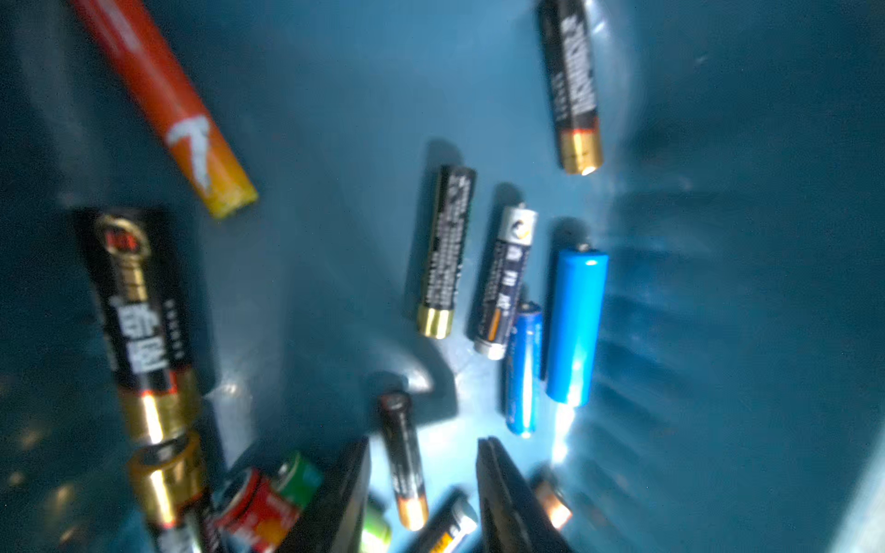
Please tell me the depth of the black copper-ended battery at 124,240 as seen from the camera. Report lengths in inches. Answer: approximately 2.4in
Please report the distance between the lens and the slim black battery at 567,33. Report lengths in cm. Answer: approximately 8.0cm
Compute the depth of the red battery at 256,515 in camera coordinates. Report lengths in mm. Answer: approximately 76mm
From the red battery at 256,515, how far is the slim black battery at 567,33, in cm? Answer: approximately 13.8cm
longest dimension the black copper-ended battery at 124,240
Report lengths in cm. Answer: approximately 4.9cm
